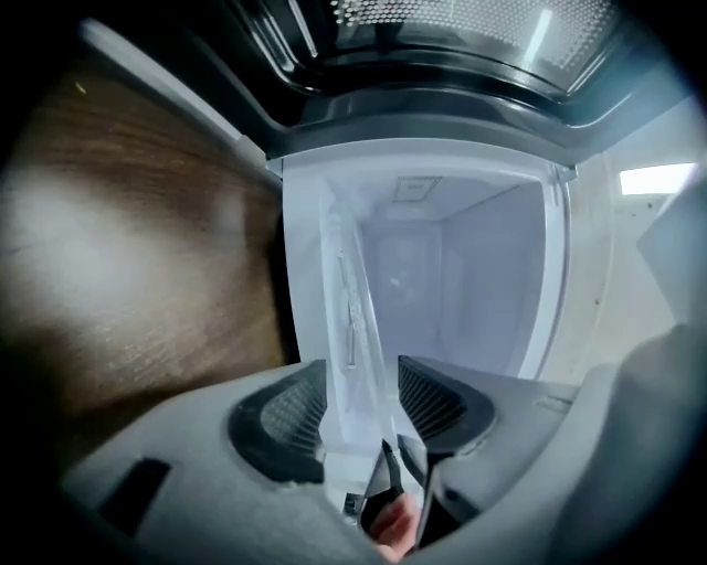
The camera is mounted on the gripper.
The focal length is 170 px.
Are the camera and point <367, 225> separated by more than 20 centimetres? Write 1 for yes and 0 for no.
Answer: 1
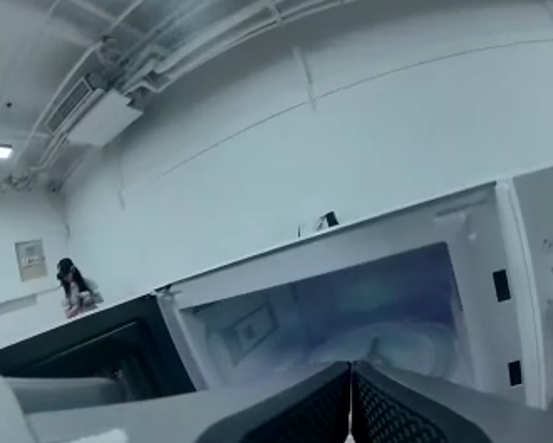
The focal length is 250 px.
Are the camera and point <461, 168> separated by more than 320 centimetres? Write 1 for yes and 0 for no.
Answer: 0
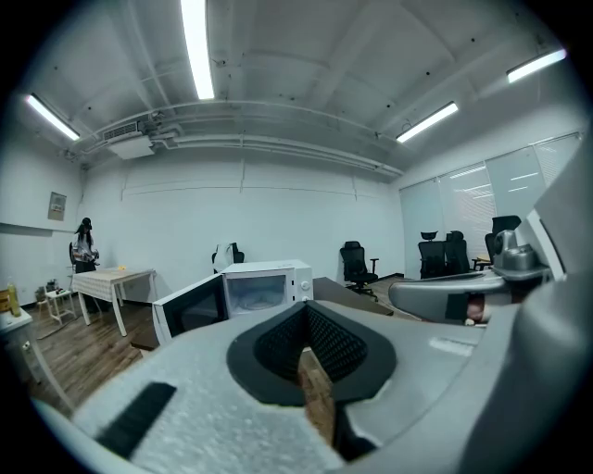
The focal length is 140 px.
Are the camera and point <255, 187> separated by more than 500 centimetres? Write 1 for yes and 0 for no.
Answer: 0
